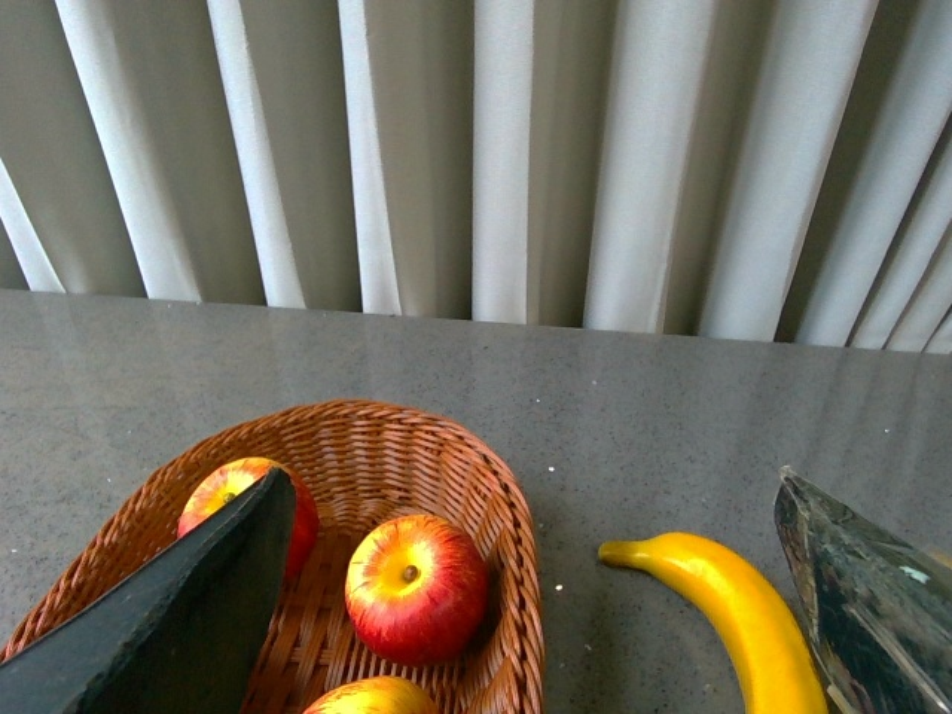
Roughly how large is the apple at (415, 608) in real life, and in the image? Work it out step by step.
Physical span ≈ 6.8 cm
Edge pixels: (415, 515), (415, 665)
Apparent span = 665 - 515 = 150 px
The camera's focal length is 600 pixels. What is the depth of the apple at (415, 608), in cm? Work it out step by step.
Distance from the camera = focal length * physical span / apparent span = 600 * 6.8 / 150 = 27.2 cm
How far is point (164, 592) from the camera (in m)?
0.07
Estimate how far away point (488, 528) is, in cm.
34.0
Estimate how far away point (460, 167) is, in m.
0.62
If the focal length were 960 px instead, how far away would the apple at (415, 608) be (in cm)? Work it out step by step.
Distance from the camera = focal length * physical span / apparent span = 960 * 6.8 / 150 = 43.5 cm
